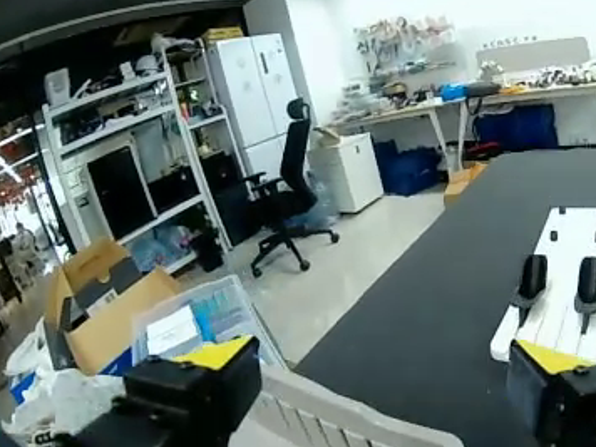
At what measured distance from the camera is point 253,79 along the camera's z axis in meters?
3.270

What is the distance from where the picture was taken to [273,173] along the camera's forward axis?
344.1cm

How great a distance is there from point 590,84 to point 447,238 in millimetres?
2378

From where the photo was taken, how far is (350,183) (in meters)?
2.897

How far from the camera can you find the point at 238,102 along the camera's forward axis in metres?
3.176

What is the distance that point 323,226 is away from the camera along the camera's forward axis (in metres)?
2.900

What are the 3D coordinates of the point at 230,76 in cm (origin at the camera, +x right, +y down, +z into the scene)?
(-69.9, -135.9, 311.0)

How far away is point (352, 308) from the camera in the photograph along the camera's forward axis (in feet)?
1.359

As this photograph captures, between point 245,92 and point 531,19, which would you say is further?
point 245,92

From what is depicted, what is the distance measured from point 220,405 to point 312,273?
2.213 metres

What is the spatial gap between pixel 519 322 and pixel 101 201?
2.865 metres

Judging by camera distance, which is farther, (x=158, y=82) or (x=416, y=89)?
(x=416, y=89)

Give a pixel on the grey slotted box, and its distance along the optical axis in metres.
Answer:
(364,437), 0.179 metres

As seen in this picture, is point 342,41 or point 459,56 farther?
point 342,41

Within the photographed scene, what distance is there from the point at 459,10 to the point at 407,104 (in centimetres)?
108.0

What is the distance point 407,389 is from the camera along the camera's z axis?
0.879 feet

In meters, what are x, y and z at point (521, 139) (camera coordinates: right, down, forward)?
(1.744, -0.677, 2.339)

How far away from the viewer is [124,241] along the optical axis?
2638 mm
